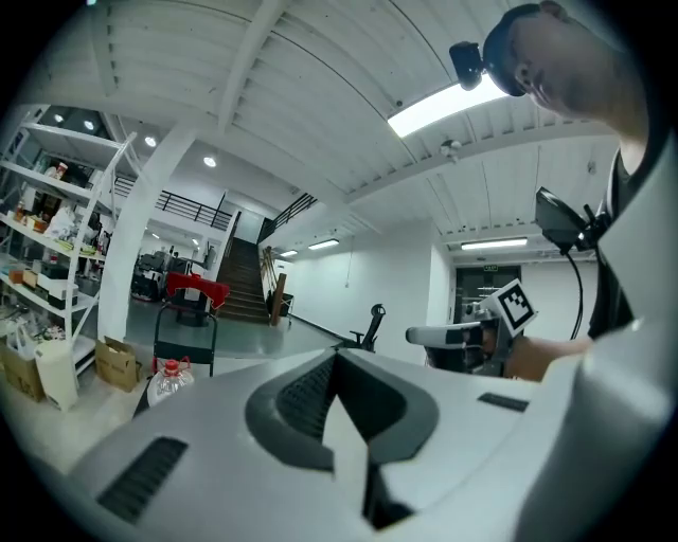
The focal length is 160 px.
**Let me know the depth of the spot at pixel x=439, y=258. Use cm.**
280.2 centimetres

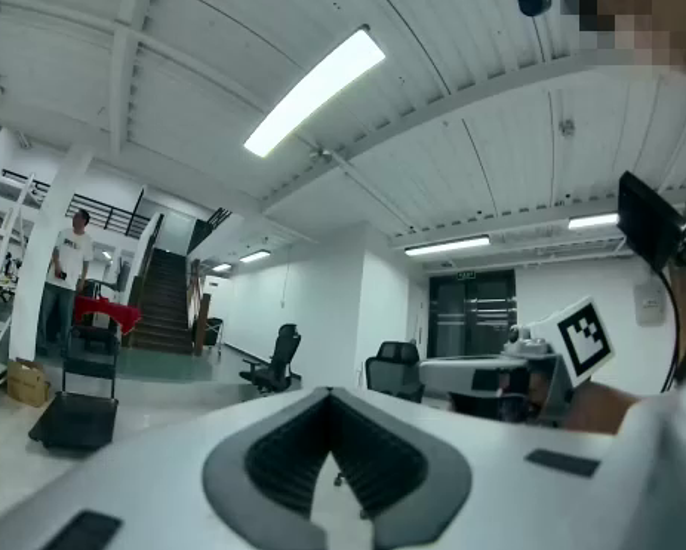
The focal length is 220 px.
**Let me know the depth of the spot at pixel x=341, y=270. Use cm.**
343.0 centimetres

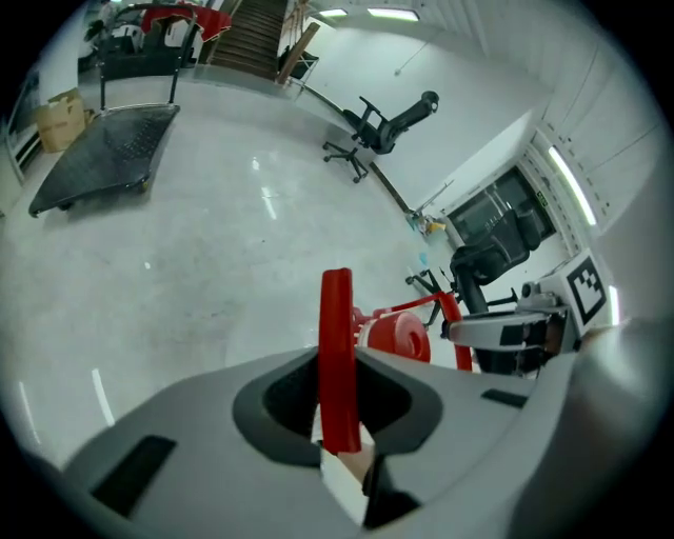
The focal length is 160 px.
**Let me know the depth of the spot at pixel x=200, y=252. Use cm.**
49.8 centimetres

